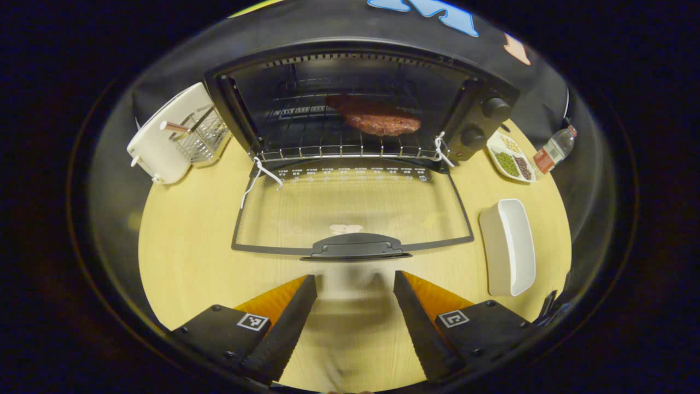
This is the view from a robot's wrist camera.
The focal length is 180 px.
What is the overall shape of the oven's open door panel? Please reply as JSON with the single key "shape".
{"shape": "rectangular"}
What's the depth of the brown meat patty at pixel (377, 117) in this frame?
0.180m.
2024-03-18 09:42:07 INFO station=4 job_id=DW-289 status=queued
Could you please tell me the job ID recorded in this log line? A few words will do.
DW-289
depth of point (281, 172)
0.237m.
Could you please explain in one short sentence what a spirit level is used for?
A spirit level is used to check whether a surface is perfectly horizontal or vertical.
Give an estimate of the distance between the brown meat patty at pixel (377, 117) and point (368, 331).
0.279m.
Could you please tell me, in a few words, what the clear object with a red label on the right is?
A plastic bottle
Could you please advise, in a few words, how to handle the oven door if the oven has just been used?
Use the handle, with heat protection
